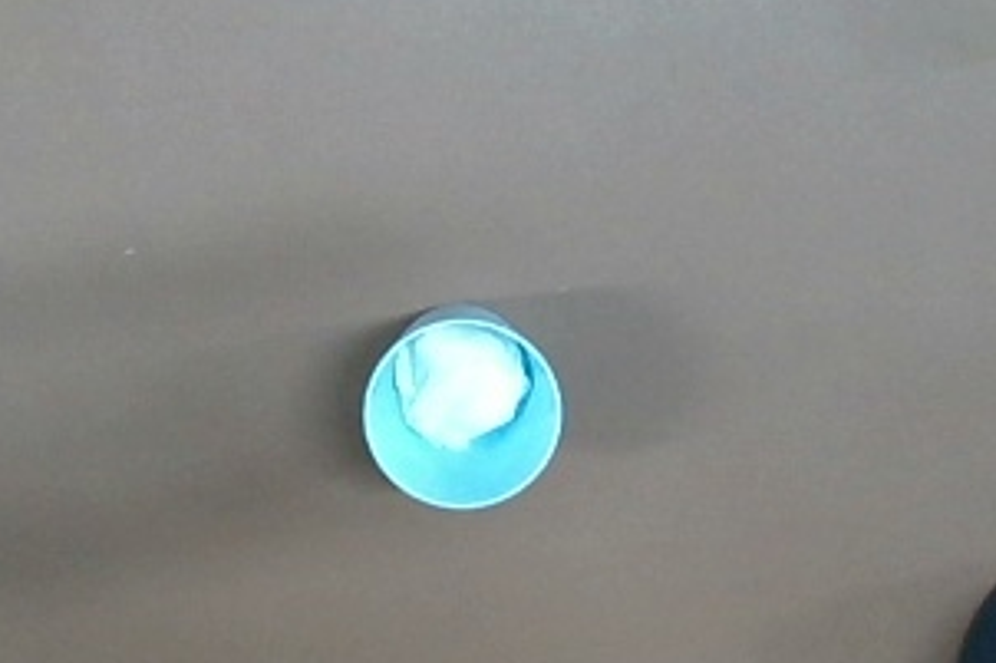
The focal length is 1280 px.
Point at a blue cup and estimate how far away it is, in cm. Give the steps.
Location: (483, 473)
Endpoints: (393, 482), (530, 344)
Apparent size = sqrt((530 - 393)**2 + (482 - 344)**2) = 194 px
Physical size ~ 8.5 cm
Depth = focal length * physical size / apparent size = 1280 * 8.5 / 194 = 56.1 cm
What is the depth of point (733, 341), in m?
0.572
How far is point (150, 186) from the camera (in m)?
0.553
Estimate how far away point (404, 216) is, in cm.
55.7
